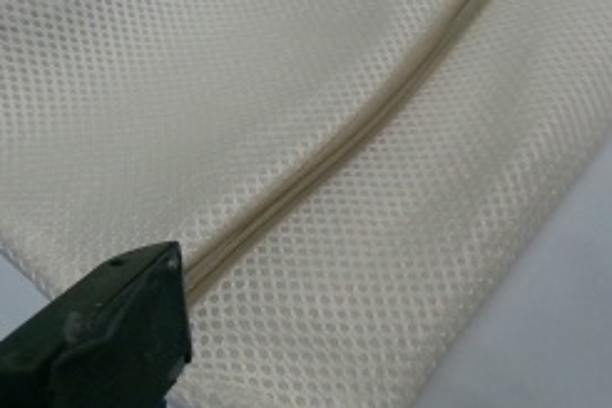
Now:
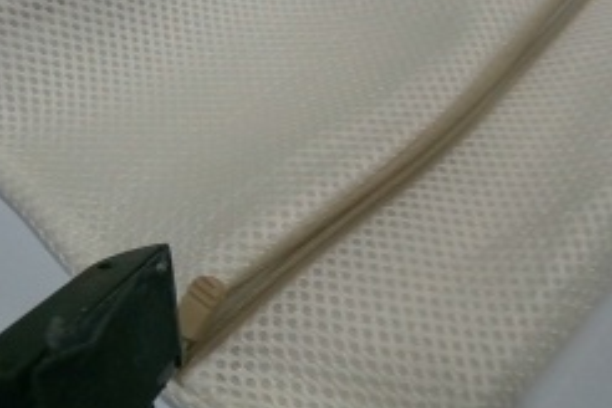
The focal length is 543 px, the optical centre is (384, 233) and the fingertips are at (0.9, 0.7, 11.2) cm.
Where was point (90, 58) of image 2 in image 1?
[36, 79]
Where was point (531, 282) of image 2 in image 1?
[457, 238]
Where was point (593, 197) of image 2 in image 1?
[510, 159]
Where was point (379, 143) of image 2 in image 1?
[313, 130]
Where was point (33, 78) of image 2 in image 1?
out of view
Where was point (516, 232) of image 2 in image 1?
[442, 197]
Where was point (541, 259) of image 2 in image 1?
[465, 218]
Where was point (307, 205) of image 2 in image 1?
[248, 191]
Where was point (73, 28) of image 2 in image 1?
[17, 52]
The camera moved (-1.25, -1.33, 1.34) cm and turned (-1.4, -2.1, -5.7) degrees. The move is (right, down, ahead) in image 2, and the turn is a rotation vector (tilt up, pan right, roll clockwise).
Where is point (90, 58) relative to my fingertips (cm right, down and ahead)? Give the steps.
Match in image 1: (36, 79)
Lens distortion: small
With the camera's turn undone = (36, 79) rotated by (1.4, 2.1, 5.7) degrees = (78, 36)
Shift in y = 36 - 58 = -22 px
Pixels from centre = 36 - 233 = -197 px
Depth = (focal length * move down - pixels from centre * move ahead) / shift = (543 * (-1.33) - (-197) * 1.34) / (-22) = (-722.19 - (-263.98)) / (-22) = -458.21 / (-22) = 20.8 cm
Right of the camera ≈ -11.4 cm
Down from the camera ≈ -6.8 cm
Offset = (right, down, depth) - fingertips = (-11.4, -6.8, 20.8) - (0.9, 0.7, 11.2) = (-12.3, -7.5, 9.6) cm
Between the fingers? no
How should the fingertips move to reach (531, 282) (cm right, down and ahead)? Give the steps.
Match in image 1: (457, 238)
Lens distortion: small
With the camera's turn undone = (457, 238) rotated by (1.4, 2.1, 5.7) degrees = (477, 233)
Shift in x = 477 - 531 = -54 px
Pixels from centre = 477 - 384 = 93 px
Depth = (focal length * move right - pixels from centre * move ahead) / shift = (543 * (-1.25) - 93 * 1.34) / (-54) = (-678.75 - 124.62) / (-54) = -803.37 / (-54) = 14.9 cm
Right of the camera = (x - centre x) * depth / focal length = (531 - 384) * 14.9 / 543 = 4.0 cm
Down from the camera = (y - centre y) * depth / focal length = (282 - 233) * 14.9 / 543 = 1.3 cm
Offset = (right, down, depth) - fingertips = (4.0, 1.3, 14.9) - (0.9, 0.7, 11.2) = (3.1, 0.6, 3.7) cm
Between the fingers? no
